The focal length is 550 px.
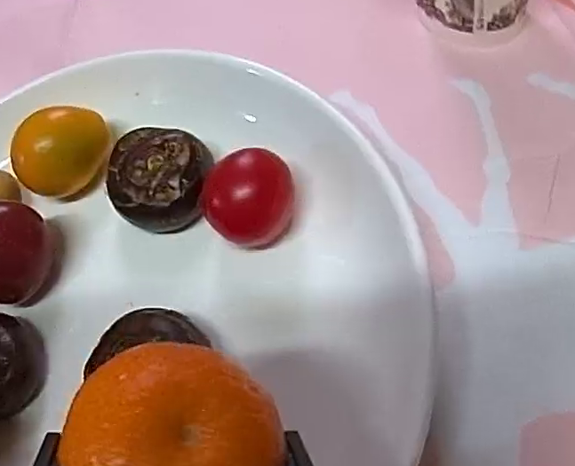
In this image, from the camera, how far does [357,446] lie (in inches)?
5.57

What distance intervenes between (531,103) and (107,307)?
7.29 inches

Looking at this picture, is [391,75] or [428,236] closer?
[428,236]

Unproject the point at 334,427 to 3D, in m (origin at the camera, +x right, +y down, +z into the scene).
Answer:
(0.015, 0.056, 0.153)

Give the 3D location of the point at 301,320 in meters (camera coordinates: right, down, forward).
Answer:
(0.005, 0.028, 0.175)

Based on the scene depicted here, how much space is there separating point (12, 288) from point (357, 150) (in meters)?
0.132

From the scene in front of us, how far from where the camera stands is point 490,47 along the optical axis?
0.727 ft

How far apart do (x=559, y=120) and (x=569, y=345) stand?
9.0 centimetres

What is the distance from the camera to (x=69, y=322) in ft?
0.630

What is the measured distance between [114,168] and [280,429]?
0.427ft

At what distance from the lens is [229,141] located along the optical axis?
21.1 cm

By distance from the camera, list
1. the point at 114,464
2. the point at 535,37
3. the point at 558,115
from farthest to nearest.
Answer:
the point at 535,37 > the point at 558,115 > the point at 114,464

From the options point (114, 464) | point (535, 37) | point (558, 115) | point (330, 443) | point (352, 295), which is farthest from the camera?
point (535, 37)

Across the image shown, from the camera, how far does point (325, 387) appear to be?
161mm

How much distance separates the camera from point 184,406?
0.309 ft

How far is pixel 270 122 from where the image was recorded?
0.200 metres

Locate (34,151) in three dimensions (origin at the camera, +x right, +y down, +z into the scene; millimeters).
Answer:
(-100, -35, 201)

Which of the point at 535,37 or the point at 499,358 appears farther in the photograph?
the point at 535,37

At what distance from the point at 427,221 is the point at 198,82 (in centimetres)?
10.3

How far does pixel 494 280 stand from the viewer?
173mm

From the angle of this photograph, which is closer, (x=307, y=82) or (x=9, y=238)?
(x=9, y=238)

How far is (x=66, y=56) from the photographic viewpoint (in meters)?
0.273

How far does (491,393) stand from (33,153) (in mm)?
189
